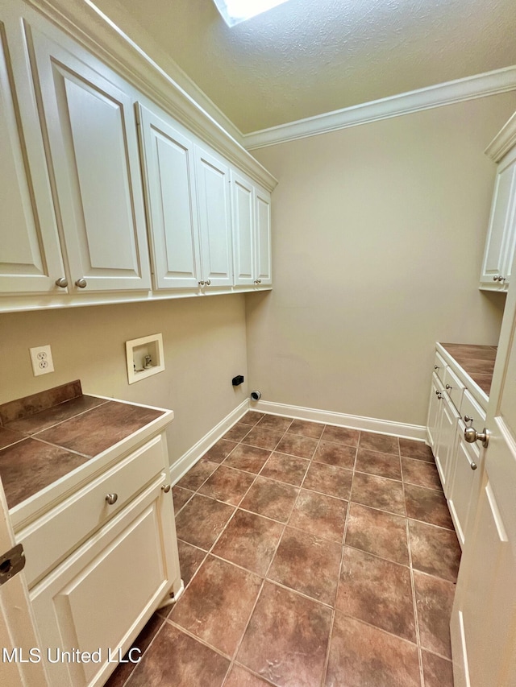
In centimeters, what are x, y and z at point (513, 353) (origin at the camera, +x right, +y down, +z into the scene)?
(66, 3, 71)

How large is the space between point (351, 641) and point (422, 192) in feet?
8.93

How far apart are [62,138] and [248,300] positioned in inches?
80.9

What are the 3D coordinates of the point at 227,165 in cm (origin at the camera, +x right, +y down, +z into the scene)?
(-21, -121, 186)

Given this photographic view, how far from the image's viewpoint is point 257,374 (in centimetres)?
302

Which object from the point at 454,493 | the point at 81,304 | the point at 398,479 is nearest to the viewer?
the point at 81,304

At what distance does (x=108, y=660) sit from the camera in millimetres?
915

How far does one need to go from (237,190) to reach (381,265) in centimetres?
132

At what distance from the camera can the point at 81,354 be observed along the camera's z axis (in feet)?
4.33

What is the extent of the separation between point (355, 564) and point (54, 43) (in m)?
2.43

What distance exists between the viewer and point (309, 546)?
1.50 m

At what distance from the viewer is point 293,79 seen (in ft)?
6.05

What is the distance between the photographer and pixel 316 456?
2.27 meters

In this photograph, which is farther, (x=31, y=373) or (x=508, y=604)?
(x=31, y=373)

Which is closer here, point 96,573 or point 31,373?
point 96,573

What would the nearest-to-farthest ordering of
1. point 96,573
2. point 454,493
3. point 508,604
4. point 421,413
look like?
point 508,604, point 96,573, point 454,493, point 421,413

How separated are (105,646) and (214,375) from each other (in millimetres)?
1711

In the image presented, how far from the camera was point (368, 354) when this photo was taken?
8.22ft

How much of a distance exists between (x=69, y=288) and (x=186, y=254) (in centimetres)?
69

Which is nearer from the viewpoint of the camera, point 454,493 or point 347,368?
point 454,493

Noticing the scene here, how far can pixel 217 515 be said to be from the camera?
1.71 m

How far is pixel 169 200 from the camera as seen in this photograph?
1.38 metres

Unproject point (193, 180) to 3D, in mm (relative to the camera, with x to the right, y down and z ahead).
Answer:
(-361, -917, 1545)
